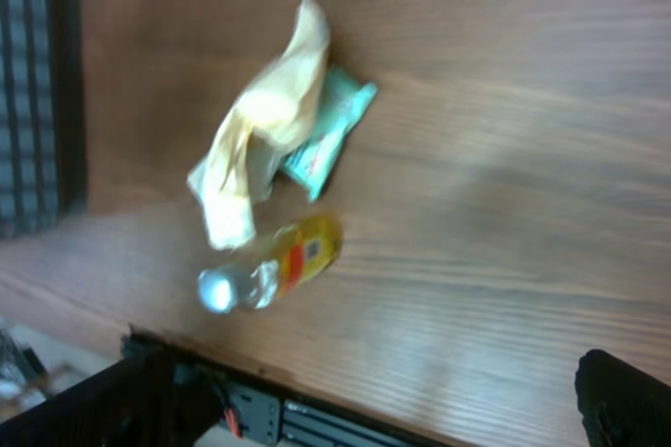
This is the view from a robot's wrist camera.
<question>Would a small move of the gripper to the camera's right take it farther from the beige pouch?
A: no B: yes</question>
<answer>B: yes</answer>
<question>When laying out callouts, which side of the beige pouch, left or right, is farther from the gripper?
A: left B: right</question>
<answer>A: left</answer>
